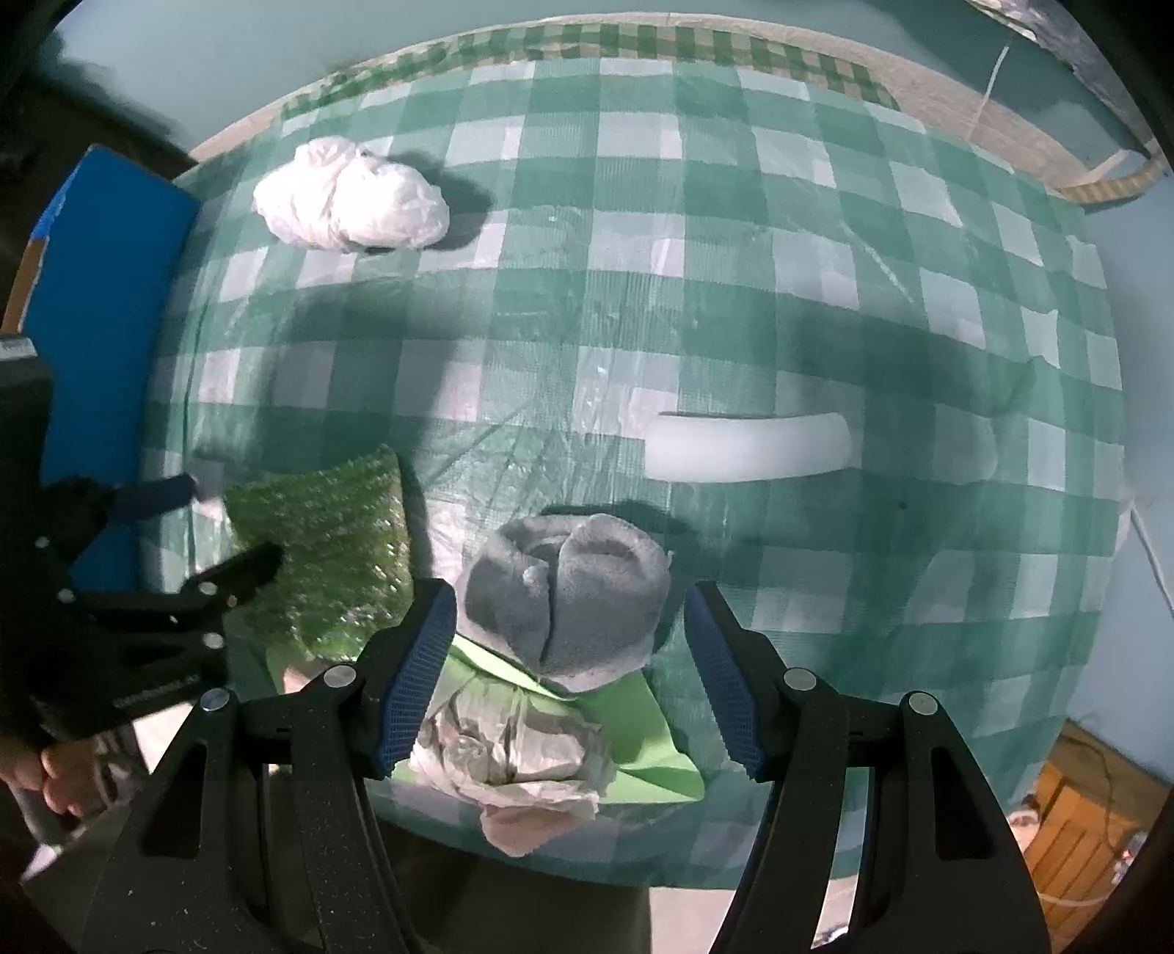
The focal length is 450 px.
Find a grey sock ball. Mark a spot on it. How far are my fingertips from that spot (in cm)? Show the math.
Where the fingertips would meet: at (572, 599), depth ≈ 12.9 cm
Grey sock ball: at (569, 594), depth ≈ 11.9 cm
Ahead = object depth − fingertip depth = 11.9 − 12.9 = -1.0 cm
Right of the fingertips ≈ -0.1 cm
Down from the fingertips ≈ -0.4 cm
Total distance = √(ahead² + right² + down²) = √((-1.0)² + (-0.1)² + (-0.4)²) = 1.1 cm
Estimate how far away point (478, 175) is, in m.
0.165
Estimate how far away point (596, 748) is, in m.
0.120
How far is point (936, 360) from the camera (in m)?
0.133
